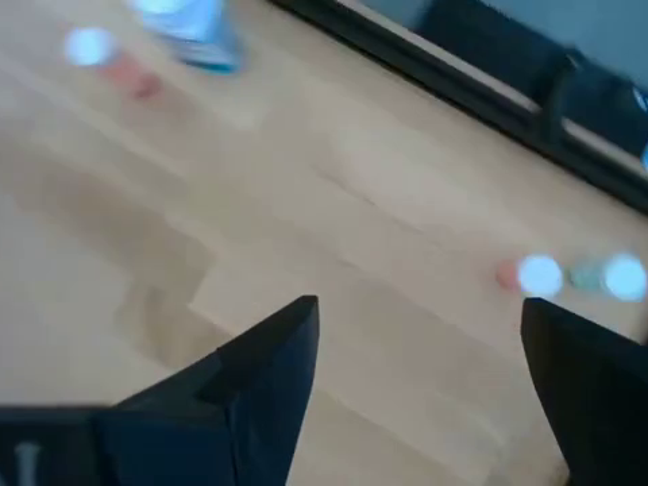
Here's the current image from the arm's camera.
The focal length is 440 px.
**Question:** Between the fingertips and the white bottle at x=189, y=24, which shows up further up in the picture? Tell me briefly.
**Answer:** In the picture, the white bottle at x=189, y=24 appears further up.

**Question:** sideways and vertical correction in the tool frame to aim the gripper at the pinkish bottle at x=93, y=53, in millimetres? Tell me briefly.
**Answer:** Shift 202 mm left and 73 mm up.

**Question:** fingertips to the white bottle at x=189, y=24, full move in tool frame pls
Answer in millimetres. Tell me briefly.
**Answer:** Shift 136 mm left, 90 mm up and 218 mm forward.

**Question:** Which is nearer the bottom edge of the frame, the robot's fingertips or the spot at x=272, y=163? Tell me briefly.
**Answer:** The robot's fingertips are closer to the bottom edge than the spot at x=272, y=163.

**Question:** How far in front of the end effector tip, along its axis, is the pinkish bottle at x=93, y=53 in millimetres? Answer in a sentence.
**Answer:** The along-axis distance from the fingertips to the pinkish bottle at x=93, y=53 works out to 217 mm.

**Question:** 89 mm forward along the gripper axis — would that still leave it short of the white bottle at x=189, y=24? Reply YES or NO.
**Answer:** YES.

